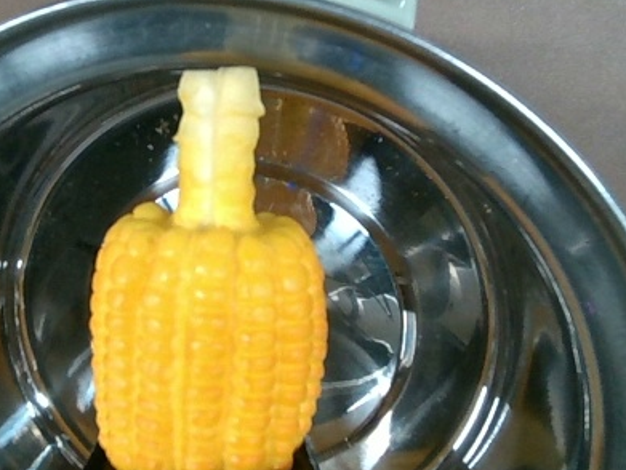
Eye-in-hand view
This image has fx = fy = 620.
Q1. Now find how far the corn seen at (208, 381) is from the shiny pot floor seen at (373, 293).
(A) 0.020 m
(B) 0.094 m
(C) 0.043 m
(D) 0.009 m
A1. B

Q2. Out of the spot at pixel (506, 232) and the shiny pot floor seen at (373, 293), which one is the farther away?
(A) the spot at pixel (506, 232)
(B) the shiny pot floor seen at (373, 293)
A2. B

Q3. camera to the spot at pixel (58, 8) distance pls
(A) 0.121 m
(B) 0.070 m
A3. A

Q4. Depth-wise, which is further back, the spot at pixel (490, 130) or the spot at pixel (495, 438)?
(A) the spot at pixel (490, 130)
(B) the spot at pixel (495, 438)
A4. B

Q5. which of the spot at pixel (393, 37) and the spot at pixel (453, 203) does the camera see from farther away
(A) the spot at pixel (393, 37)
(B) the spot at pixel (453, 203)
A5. B

